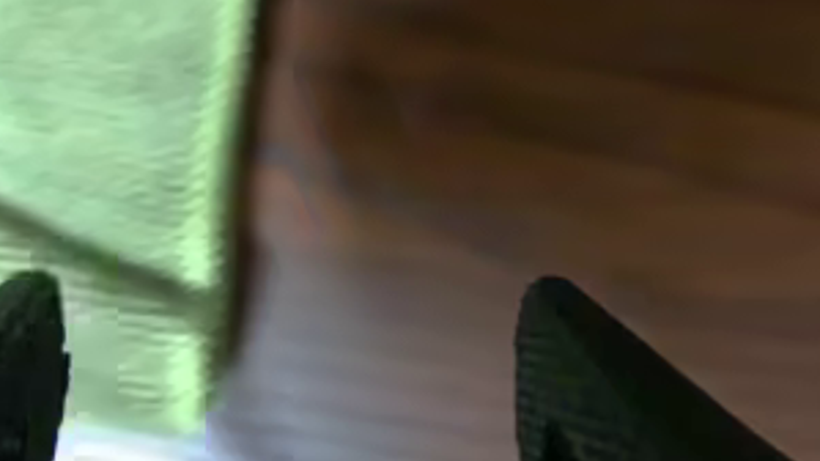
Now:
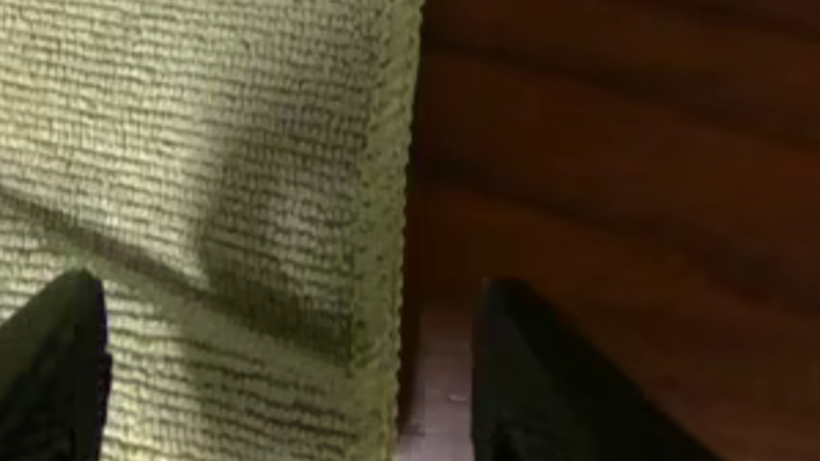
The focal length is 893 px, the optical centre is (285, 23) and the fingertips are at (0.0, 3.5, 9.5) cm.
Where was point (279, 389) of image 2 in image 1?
[128, 312]
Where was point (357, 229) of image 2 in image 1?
[191, 194]
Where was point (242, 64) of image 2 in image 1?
[107, 67]
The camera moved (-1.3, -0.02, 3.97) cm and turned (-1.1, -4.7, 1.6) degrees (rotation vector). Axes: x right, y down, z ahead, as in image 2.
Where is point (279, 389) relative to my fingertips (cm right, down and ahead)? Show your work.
In image 1: (128, 312)
Lens distortion: small
Corrected for the turn = (128, 312) rotated by (1.1, 4.7, -1.6) degrees = (211, 293)
Disparity in y = 293 - 389 = -96 px
Pixels from centre = 293 - 23 = 270 px
Depth = (focal length · move down - pixels from centre · move ahead) / disparity = (893 · (-0.02) - 270 · 3.97) / (-96) = (-17.86 - 1071.9) / (-96) = -1089.76 / (-96) = 11.4 cm
Right of the camera = (x - centre x) · depth / focal length = (279 - 285) · 11.4 / 893 = -0.1 cm
Down from the camera = (y - centre y) · depth / focal length = (389 - 23) · 11.4 / 893 = 4.7 cm
From the fingertips = (right, down, depth) - fingertips = (-0.1, 4.7, 11.4) - (0.0, 3.5, 9.5) = (-0.1, 1.2, 1.9) cm
Between the fingers? no
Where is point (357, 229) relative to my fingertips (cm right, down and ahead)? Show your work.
In image 1: (191, 194)
Lens distortion: small
Corrected for the turn = (191, 194) rotated by (1.1, 4.7, -1.6) degrees = (269, 177)
Disparity in x = 269 - 357 = -88 px
Pixels from centre = 269 - 285 = -16 px
Depth = (focal length · move right - pixels from centre · move ahead) / disparity = (893 · (-1.3) - (-16) · 3.97) / (-88) = (-1160.9 - (-63.52)) / (-88) = -1097.38 / (-88) = 12.5 cm
Right of the camera = (x - centre x) · depth / focal length = (357 - 285) · 12.5 / 893 = 1.0 cm
Down from the camera = (y - centre y) · depth / focal length = (229 - 23) · 12.5 / 893 = 2.9 cm
From the fingertips = (right, down, depth) - fingertips = (1.0, 2.9, 12.5) - (0.0, 3.5, 9.5) = (1.0, -0.6, 3.0) cm
Between the fingers? no
